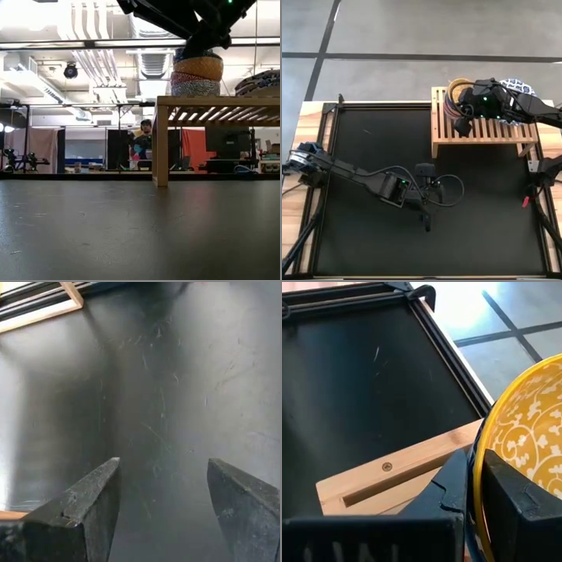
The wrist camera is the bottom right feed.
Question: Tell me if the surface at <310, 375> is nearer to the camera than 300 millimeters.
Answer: Nope.

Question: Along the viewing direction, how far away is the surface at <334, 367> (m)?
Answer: 0.509

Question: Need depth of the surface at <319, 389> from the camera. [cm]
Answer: 47.8

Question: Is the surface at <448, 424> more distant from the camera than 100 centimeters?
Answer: Nope.

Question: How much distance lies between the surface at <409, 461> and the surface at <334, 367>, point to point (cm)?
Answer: 35.0

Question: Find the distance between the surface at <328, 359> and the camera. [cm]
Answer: 52.0

